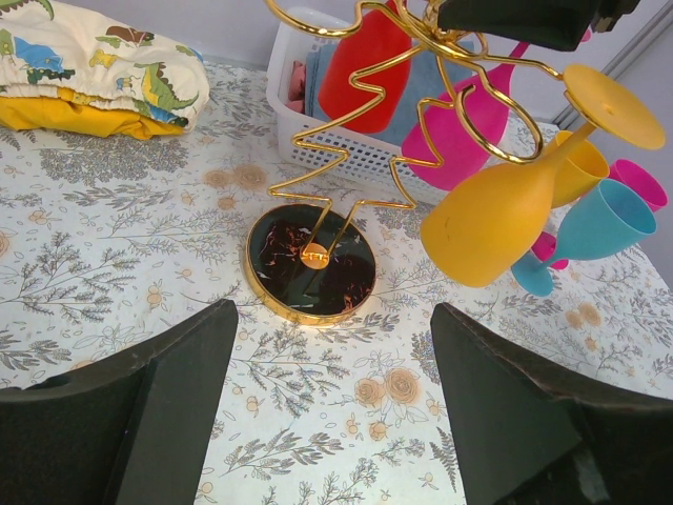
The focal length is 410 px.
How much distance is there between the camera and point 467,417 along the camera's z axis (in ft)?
0.355

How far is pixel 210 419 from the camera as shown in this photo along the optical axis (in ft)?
0.402

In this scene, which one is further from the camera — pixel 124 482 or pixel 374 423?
pixel 374 423

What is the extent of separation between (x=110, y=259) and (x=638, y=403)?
0.438m

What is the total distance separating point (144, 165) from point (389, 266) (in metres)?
0.320

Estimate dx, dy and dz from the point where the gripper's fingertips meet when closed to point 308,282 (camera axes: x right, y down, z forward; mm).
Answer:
(-29, 8, 297)

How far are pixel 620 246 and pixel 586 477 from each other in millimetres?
526

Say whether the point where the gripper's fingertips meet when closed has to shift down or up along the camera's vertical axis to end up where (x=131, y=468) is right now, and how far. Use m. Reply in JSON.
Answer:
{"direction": "down", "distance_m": 0.021}

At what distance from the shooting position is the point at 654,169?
2.615ft

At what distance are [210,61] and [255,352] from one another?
48.5 centimetres

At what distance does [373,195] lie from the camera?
1.930ft

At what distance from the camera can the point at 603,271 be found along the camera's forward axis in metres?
0.684

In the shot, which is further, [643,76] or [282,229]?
[643,76]

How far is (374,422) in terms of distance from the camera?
408 millimetres

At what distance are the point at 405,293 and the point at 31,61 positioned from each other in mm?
488

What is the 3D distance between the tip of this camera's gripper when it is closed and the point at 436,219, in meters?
0.230

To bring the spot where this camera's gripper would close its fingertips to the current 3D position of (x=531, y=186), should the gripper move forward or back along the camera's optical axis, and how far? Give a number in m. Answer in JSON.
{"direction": "forward", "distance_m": 0.153}

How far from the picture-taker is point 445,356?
13.0 centimetres

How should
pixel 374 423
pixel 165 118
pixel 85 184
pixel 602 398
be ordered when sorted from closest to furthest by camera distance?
pixel 602 398 → pixel 374 423 → pixel 85 184 → pixel 165 118

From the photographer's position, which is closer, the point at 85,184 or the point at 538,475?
the point at 538,475

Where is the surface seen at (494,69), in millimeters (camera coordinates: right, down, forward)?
(134, -161, 349)

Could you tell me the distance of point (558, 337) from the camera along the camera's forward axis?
56.4 cm

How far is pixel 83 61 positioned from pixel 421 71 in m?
0.440

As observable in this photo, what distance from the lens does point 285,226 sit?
0.476 m

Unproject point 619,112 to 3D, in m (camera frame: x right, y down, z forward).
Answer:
(0.172, -0.089, 0.247)

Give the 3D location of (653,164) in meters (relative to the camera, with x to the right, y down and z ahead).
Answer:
(0.622, -0.184, 0.799)

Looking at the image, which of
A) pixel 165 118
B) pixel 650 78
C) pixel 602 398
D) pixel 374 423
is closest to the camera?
pixel 602 398
